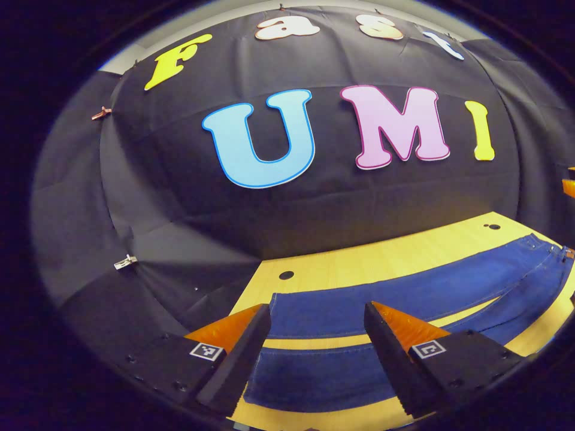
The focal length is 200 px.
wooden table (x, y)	column 364, row 263
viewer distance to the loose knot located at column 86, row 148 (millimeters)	not found
